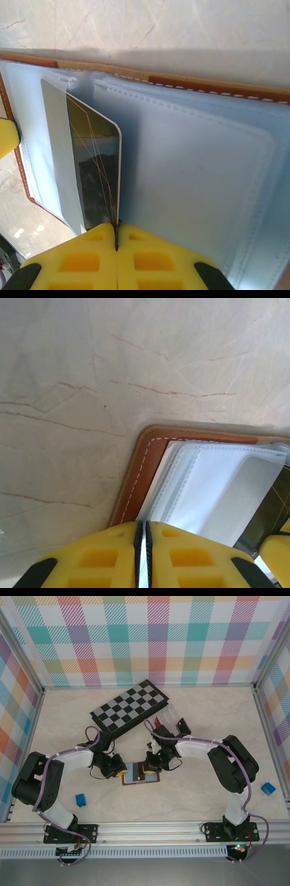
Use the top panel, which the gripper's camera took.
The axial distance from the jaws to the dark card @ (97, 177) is 1.0 centimetres.
